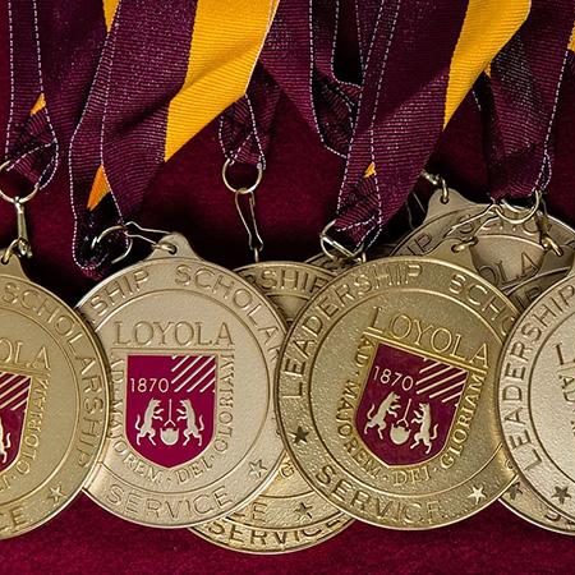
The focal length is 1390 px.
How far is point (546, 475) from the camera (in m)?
0.315
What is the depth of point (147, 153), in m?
0.318
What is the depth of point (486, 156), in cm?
32.6
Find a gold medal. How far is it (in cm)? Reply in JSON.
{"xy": [185, 390], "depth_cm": 31.7}
